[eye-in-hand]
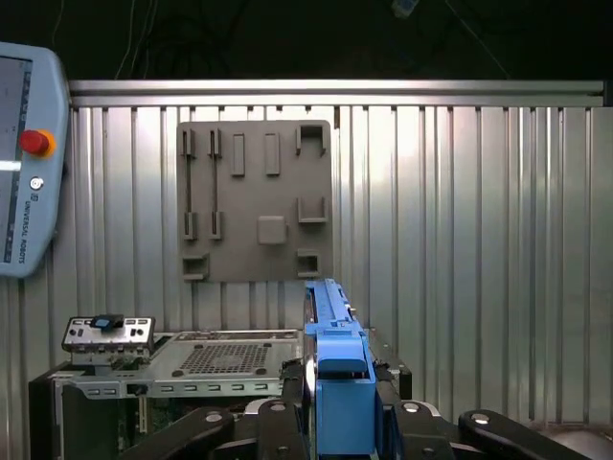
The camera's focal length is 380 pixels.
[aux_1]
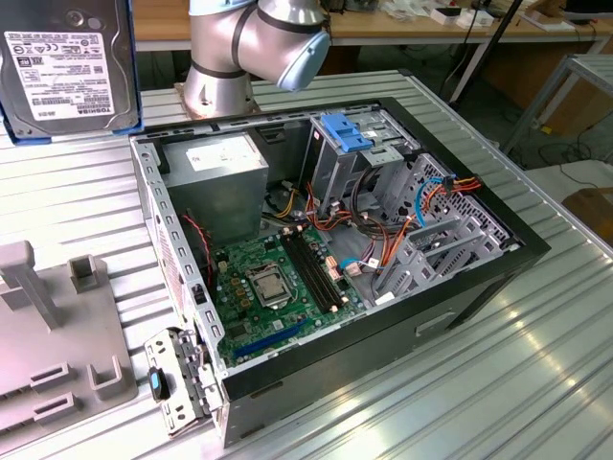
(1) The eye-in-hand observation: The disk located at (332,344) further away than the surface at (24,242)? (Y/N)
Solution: N
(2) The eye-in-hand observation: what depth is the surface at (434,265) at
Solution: 53.1 centimetres
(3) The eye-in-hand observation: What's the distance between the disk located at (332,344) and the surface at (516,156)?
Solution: 50.9 centimetres
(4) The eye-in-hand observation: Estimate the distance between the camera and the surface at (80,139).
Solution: 51.3 centimetres
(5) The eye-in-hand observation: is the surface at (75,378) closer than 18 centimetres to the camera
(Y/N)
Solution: N
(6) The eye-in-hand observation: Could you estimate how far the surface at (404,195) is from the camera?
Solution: 52.9 centimetres
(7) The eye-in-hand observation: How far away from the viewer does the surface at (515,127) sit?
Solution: 53.1 centimetres
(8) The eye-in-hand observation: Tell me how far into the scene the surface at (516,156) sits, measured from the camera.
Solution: 53.2 centimetres
